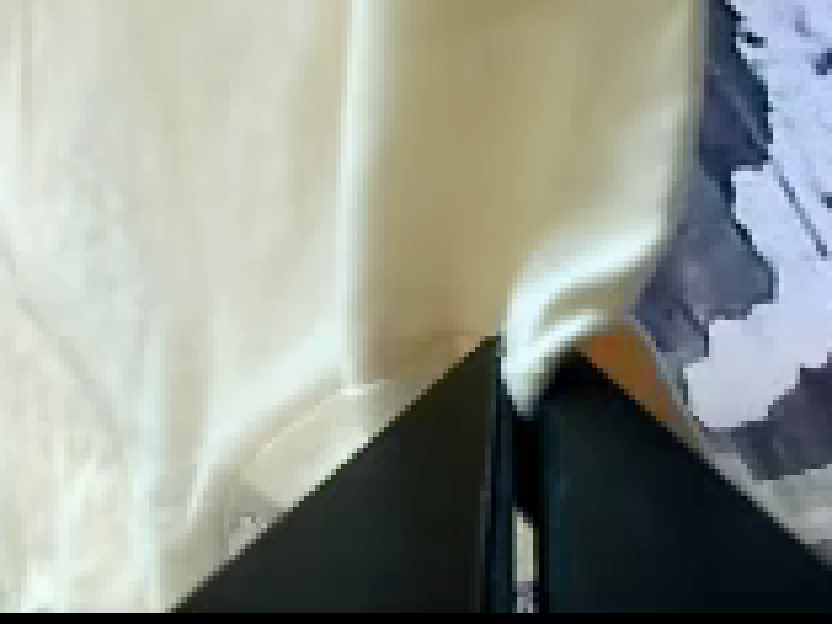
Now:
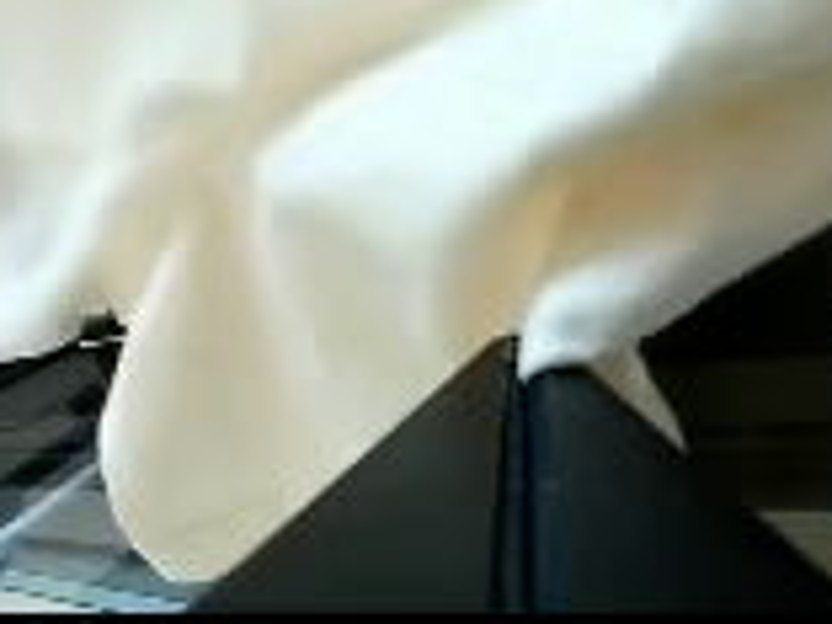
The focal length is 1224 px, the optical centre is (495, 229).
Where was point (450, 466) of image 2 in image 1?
on the gripper
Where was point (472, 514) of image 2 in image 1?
on the gripper
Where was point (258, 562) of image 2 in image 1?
on the gripper
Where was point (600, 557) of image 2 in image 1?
on the gripper
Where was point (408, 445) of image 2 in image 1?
on the gripper
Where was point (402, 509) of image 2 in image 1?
on the gripper
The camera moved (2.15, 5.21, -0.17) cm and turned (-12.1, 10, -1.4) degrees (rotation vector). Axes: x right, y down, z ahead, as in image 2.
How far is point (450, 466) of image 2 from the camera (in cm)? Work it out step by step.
In image 1: it moves with the camera, so can't triangulate
Estimated depth ≈ 12.3 cm
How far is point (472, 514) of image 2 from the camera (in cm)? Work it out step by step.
In image 1: it moves with the camera, so can't triangulate
Estimated depth ≈ 11.3 cm
